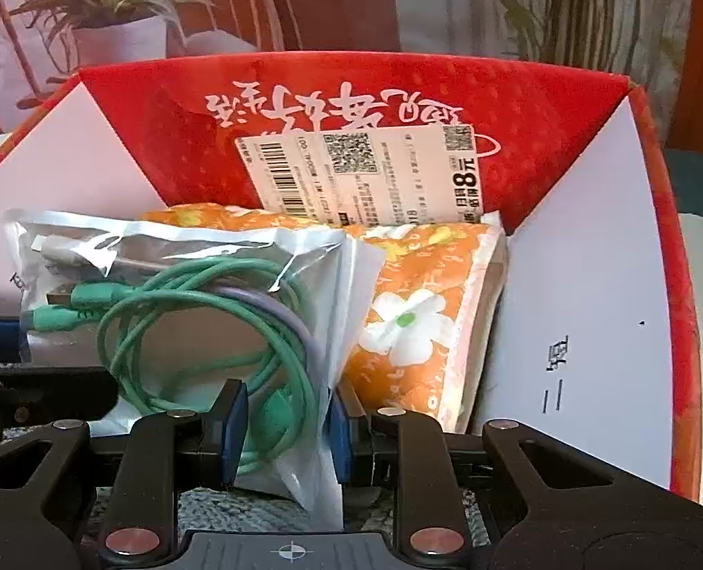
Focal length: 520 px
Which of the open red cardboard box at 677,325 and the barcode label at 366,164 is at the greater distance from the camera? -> The barcode label.
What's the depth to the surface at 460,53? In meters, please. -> About 0.496 meters.
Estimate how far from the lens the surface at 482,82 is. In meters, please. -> About 0.218 meters.
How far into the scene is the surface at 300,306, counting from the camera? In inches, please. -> About 5.8 inches.
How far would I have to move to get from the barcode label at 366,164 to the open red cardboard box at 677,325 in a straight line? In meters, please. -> About 0.185 meters.
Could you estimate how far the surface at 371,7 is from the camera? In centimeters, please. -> About 47.7 centimeters.
